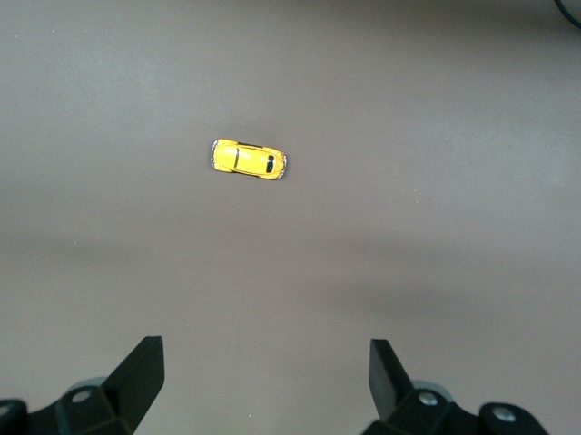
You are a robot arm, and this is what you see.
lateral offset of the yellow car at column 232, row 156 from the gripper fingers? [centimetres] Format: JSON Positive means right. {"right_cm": -7.3}
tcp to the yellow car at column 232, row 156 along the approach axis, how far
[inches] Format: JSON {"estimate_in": 14.3}
